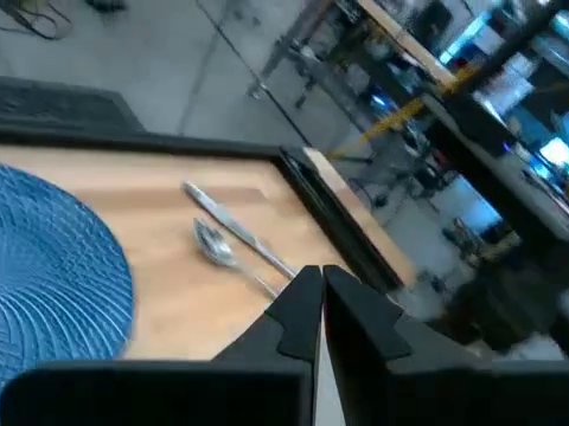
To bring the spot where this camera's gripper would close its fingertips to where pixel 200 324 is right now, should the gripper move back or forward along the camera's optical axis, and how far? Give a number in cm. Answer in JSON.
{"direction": "forward", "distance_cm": 24.2}

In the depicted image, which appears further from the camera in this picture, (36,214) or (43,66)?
(43,66)

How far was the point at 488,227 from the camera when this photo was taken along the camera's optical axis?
331.4cm

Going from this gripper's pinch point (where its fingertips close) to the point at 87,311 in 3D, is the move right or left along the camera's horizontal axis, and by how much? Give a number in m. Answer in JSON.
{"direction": "left", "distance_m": 0.156}

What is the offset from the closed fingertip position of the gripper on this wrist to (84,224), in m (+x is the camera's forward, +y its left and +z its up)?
(0.215, 0.180, 0.010)

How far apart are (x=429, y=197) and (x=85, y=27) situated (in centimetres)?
297.1

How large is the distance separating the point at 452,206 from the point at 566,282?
334.5cm

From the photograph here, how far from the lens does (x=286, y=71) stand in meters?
3.63

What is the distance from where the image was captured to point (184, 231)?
1.383 ft

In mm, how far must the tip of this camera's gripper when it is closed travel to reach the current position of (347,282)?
19

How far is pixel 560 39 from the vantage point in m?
0.65

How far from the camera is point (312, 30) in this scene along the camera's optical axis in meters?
3.30

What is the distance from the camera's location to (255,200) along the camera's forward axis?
0.55 meters

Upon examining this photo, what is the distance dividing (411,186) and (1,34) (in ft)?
9.82

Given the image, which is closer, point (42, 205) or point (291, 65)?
point (42, 205)

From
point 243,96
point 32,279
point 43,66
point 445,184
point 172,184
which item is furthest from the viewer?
point 445,184

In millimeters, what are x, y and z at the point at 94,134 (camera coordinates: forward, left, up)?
(424, 210, 87)

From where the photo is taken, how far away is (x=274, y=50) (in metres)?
3.55

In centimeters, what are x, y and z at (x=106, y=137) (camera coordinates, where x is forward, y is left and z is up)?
(43.2, 20.1, 8.5)

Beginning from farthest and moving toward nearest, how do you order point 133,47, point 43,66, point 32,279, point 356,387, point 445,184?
point 445,184
point 133,47
point 43,66
point 32,279
point 356,387

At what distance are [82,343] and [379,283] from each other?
40.9 centimetres

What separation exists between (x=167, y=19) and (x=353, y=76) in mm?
1550

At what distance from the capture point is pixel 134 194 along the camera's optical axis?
41.3 centimetres

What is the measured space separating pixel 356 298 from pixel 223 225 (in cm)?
39.6

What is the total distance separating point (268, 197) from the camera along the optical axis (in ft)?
1.89

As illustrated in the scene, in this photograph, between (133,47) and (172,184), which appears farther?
(133,47)

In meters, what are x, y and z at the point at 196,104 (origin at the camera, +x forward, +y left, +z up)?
(2.391, 0.549, 0.675)
